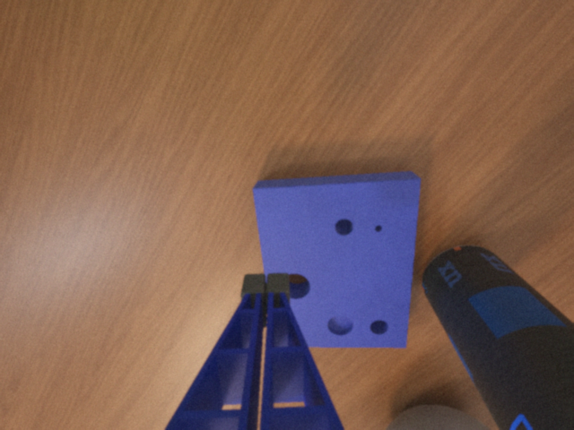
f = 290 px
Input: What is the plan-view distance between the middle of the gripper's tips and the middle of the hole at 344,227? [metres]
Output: About 0.041 m.
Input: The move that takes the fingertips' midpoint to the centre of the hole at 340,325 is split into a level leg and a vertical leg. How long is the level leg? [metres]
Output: About 0.081 m.
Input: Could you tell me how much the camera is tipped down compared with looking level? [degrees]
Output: About 67°.
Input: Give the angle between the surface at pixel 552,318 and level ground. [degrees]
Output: About 90°.
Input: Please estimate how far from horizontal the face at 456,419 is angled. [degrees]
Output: About 71°.
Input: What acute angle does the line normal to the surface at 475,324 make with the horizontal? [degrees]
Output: About 0°.
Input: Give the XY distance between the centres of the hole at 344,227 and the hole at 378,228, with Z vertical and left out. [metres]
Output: About 0.021 m.
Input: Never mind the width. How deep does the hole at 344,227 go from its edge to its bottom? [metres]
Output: About 0.011 m.
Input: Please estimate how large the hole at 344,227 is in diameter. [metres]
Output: About 0.011 m.
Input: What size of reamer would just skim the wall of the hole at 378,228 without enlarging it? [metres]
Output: About 0.004 m.
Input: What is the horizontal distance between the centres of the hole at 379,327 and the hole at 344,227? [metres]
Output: About 0.083 m.
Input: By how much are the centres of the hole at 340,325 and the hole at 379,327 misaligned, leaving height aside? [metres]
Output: About 0.027 m.
